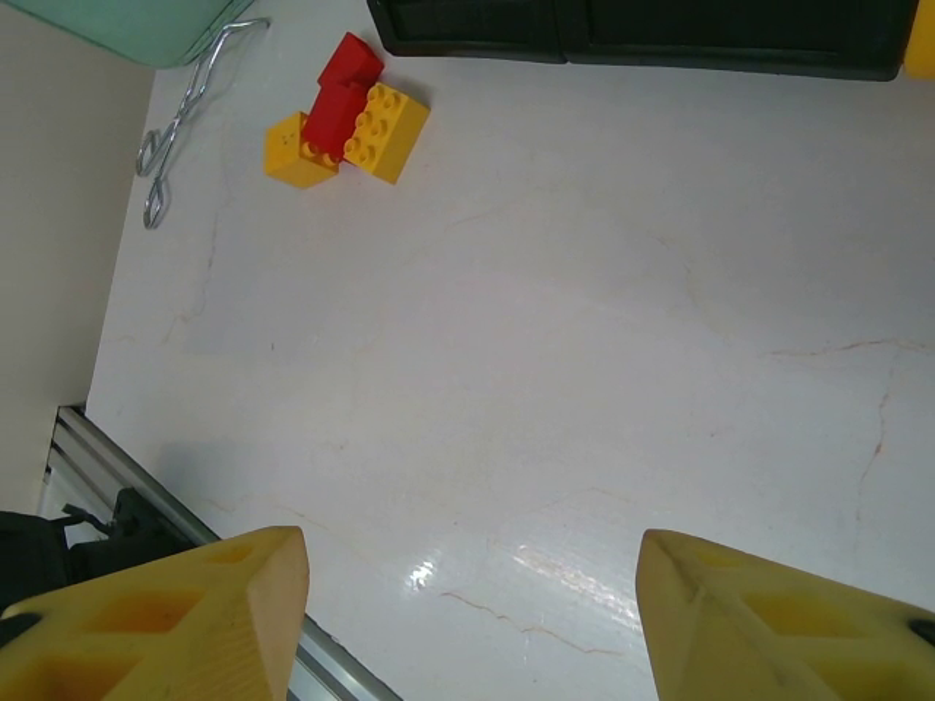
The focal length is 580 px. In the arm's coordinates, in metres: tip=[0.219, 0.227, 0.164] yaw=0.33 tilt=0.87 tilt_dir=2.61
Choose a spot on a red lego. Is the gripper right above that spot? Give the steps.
Red lego: pixel (339, 102)
Going straight down, the gripper lands at: (720, 491)
Offset right in the picture ≈ -0.190 m
Offset up in the picture ≈ 0.213 m
Picture right, in the arm's axes = (cos(yaw), sin(yaw)) = (cos(0.33), sin(0.33)) = (0.946, 0.324)
Picture up, in the arm's axes = (-sin(yaw), cos(yaw)) = (-0.324, 0.946)
Move = offset right · picture right + offset up · picture up = -0.190 · (0.946, 0.324) + 0.213 · (-0.324, 0.946) = (-0.249, 0.140) m
New position = tip + move = (0.219, 0.227) + (-0.249, 0.140) = (-0.030, 0.367) m
Distance to move = √((-0.249)² + 0.140²) = 0.286 m
Lined up (within 0.02 m)? 0.286 ≥ 0.02, so no
